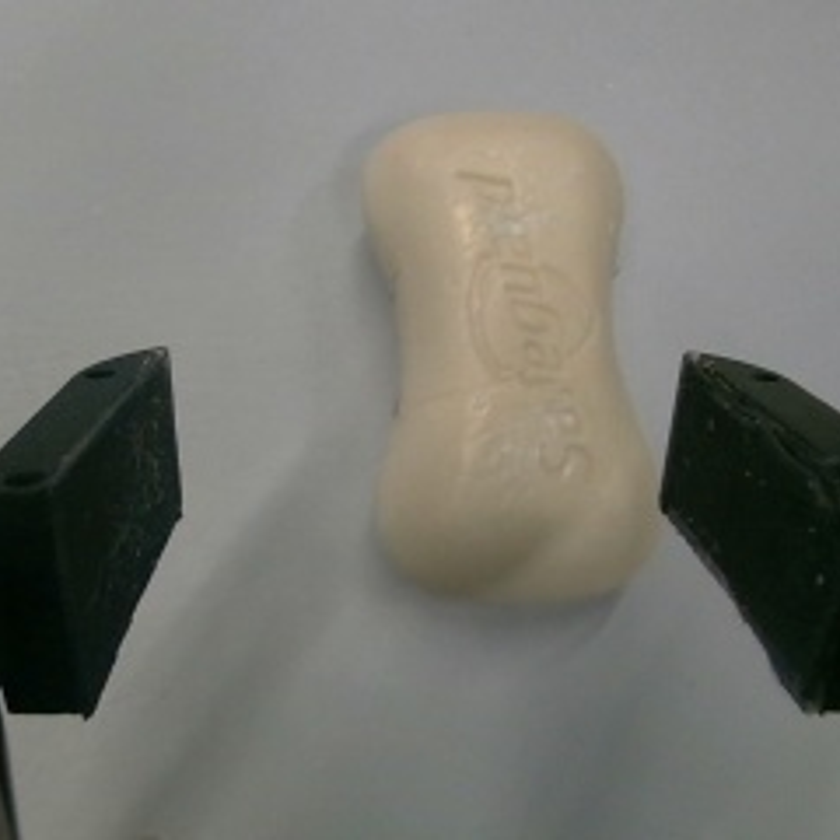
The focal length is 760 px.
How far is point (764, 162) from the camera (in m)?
0.177
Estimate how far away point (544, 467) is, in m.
0.129
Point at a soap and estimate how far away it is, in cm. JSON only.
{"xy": [516, 362], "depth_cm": 13.3}
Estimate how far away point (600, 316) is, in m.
0.140
